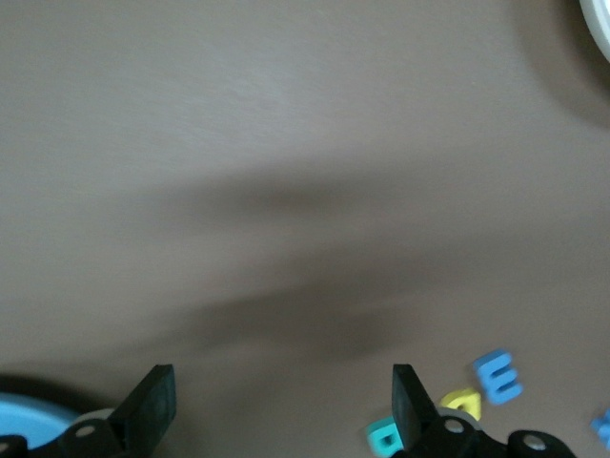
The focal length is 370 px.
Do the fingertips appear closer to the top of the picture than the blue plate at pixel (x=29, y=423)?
Yes.
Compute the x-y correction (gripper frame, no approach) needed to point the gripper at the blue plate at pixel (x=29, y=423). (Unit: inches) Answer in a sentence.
You point straight at the blue plate at pixel (x=29, y=423) after moving 6.2 inches to the left and 2.2 inches down.
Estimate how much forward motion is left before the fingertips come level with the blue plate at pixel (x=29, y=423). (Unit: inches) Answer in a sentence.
Ignoring sideways offset, the blue plate at pixel (x=29, y=423) is ahead of the fingertips along the gripper's pointing direction by 2.0 inches.
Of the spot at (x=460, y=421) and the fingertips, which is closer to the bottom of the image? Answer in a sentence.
The spot at (x=460, y=421) is nearer the bottom of the image than the fingertips.
